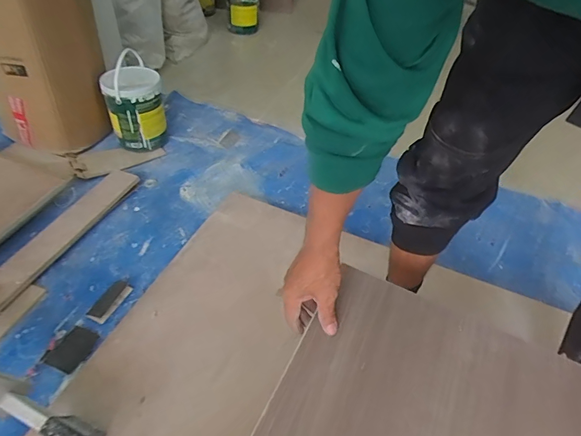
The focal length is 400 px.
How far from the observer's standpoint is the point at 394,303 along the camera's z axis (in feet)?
1.948

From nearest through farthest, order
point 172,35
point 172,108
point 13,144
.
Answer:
point 13,144
point 172,108
point 172,35

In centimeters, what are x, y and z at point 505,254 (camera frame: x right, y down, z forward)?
(58.1, 10.0, 107.8)

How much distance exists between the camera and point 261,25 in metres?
1.997

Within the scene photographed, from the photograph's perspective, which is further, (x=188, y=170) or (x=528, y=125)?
(x=188, y=170)

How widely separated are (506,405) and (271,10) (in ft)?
6.853

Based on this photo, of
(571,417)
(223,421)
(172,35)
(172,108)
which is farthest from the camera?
(172,35)

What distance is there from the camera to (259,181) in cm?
123.4

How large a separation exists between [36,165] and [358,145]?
1.034m

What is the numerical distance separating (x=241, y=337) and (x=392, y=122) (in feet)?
2.048

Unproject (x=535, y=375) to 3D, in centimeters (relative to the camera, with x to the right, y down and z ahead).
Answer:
(32.2, 20.7, 52.3)

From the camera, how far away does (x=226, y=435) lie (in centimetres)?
71.6

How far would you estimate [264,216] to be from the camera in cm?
108.7

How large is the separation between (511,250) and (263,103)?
3.201 ft

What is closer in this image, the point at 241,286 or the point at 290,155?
the point at 241,286

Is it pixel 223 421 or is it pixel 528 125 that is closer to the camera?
pixel 528 125

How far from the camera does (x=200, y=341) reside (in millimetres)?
834

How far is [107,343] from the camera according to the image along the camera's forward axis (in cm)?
80.5

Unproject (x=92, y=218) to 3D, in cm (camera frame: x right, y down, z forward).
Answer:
(-51.8, 0.1, 104.5)

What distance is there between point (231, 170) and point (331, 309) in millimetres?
802

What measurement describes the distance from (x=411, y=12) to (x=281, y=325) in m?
0.722

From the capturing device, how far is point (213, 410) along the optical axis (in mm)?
742

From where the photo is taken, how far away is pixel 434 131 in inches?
21.37
